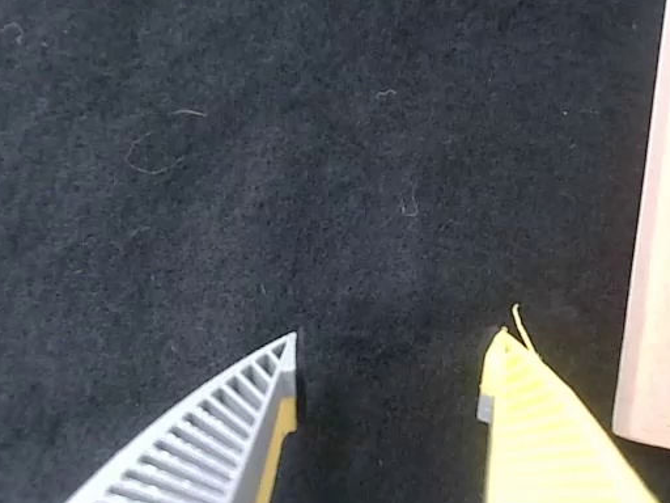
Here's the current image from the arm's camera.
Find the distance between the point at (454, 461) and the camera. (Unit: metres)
0.133 metres
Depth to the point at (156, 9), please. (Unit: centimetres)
14.9 centimetres
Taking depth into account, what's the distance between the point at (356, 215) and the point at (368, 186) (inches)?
0.3 inches
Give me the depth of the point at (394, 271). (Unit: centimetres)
13.7 centimetres
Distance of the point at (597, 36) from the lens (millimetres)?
144 millimetres
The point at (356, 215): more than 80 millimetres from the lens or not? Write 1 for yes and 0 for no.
1
